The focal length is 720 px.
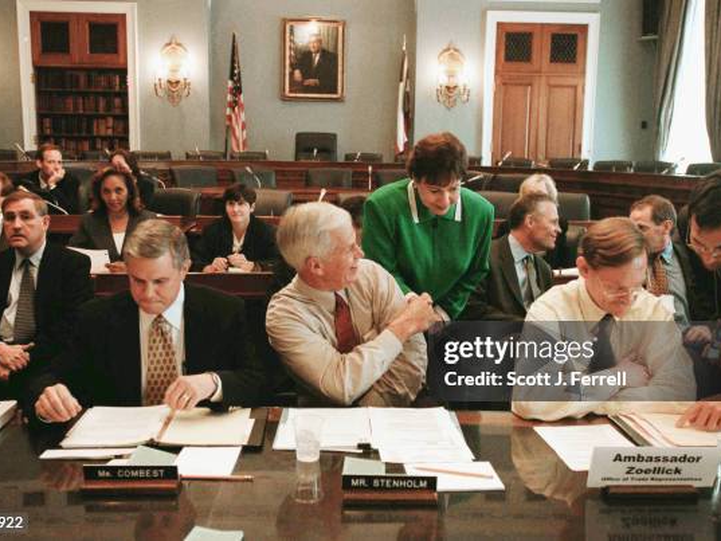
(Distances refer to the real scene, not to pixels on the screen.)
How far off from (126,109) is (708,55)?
334 inches

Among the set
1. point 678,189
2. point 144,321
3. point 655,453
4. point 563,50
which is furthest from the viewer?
point 563,50

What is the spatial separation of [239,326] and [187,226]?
3.37 metres

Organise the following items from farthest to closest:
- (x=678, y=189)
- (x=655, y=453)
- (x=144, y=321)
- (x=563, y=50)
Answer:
(x=563, y=50) > (x=678, y=189) > (x=144, y=321) > (x=655, y=453)

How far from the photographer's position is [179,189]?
5890 millimetres

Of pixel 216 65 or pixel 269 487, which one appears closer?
pixel 269 487

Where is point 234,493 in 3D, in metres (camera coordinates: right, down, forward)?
(-0.24, 0.42, 1.37)

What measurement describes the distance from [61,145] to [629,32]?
9.30 m

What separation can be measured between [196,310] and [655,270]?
190cm

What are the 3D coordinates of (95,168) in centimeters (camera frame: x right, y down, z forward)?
(-306, -118, 833)

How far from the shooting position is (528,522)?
127 cm

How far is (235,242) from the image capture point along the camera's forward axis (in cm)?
469

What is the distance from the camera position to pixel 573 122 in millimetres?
11568

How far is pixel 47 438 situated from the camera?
1634 mm

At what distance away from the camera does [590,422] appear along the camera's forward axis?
1.78 metres

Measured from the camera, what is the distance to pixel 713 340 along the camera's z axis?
2322 mm

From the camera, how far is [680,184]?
21.8 ft

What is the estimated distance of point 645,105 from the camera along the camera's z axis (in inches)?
469

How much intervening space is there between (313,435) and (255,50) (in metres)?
11.0

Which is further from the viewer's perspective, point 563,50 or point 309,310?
point 563,50

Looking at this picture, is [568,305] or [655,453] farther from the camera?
[568,305]

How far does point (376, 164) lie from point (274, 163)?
139 cm

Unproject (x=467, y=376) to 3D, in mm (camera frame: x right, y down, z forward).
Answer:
(394, 389, 2652)
